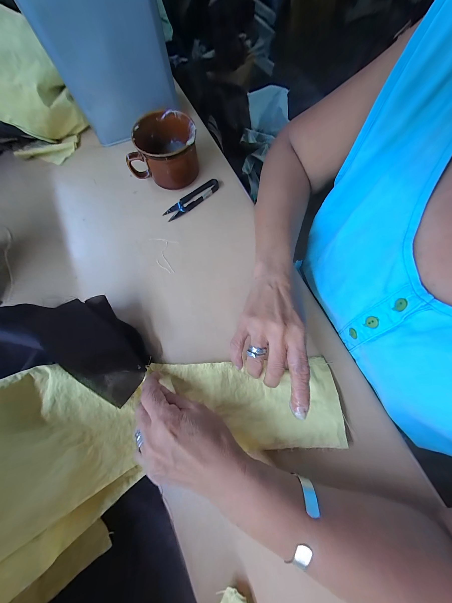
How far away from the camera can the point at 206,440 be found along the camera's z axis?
164 millimetres

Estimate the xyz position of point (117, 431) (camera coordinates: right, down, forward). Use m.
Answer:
(-0.113, 0.135, 0.204)

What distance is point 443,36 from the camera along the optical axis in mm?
131

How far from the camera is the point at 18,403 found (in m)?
0.177

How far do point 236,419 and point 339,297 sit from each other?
17.8 centimetres

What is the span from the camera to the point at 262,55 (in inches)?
41.06

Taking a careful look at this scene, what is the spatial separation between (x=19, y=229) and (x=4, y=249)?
38 millimetres

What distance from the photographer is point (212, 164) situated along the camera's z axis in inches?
12.92

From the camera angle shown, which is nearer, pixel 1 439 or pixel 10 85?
pixel 1 439

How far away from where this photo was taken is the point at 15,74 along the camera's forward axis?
0.284 m

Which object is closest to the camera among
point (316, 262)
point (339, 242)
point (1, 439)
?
point (1, 439)

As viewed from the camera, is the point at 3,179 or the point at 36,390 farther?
the point at 3,179

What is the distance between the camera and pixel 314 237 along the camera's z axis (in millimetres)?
285

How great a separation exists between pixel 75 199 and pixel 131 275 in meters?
0.176

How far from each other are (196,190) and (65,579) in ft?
1.445

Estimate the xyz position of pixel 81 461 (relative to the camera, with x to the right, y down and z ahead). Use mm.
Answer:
(-131, 145, 178)

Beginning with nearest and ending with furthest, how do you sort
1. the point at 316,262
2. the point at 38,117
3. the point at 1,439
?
the point at 1,439, the point at 316,262, the point at 38,117

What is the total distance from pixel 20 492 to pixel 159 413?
111 millimetres

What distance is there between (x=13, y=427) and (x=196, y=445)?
0.158m

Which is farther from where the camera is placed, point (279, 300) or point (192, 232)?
point (192, 232)

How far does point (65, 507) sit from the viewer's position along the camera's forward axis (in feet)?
0.511

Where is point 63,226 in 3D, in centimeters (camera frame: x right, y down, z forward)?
(-25.5, -11.6, 30.7)

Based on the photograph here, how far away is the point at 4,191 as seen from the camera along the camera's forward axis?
322 mm
